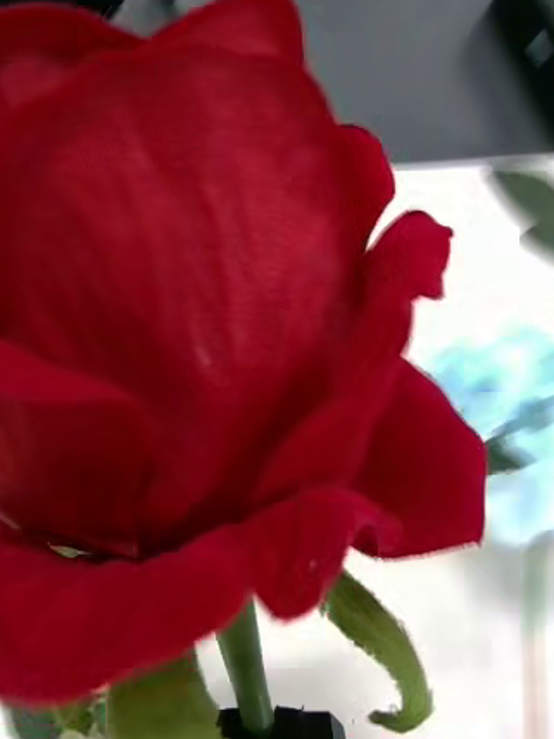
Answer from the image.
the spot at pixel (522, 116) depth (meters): 2.017
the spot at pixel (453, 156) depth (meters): 1.801
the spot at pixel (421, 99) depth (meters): 1.859
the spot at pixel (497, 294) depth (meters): 0.457
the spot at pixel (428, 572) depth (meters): 0.342
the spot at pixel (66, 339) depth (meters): 0.077
